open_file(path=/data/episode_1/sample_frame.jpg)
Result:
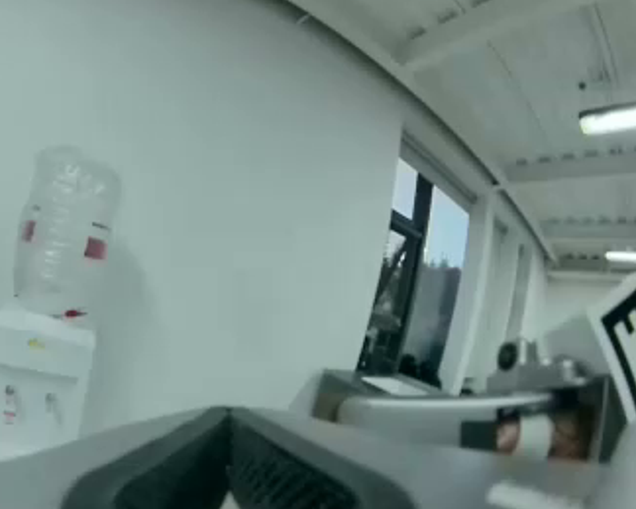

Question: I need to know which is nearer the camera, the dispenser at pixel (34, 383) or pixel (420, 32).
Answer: dispenser at pixel (34, 383)

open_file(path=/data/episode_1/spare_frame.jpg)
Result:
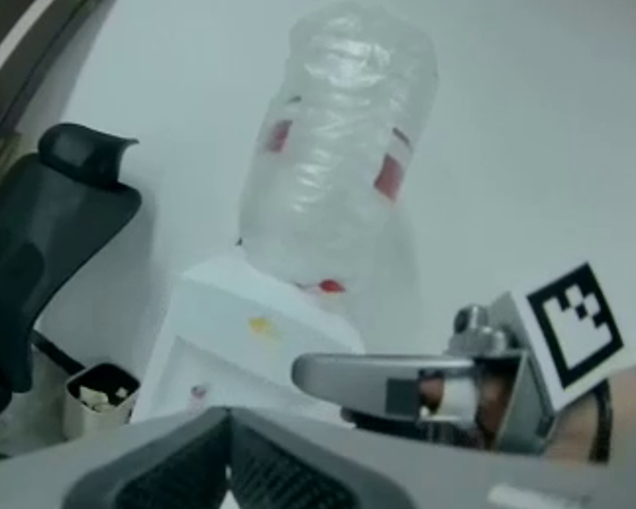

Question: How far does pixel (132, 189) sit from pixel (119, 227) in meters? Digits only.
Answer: 0.12

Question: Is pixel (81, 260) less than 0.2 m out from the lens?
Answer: no

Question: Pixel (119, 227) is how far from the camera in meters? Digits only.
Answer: 0.54

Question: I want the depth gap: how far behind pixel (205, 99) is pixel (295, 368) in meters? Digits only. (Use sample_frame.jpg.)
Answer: 0.37

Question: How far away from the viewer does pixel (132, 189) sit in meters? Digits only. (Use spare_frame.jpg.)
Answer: 0.60

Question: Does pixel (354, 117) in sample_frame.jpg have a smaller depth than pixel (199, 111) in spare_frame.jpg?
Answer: no

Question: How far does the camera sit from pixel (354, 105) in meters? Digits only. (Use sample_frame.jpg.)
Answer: 1.74

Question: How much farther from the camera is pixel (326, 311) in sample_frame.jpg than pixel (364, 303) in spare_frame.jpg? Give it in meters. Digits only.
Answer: 0.81

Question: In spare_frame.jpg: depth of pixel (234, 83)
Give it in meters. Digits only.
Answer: 0.77

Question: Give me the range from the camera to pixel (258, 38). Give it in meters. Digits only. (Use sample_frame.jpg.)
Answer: 1.31

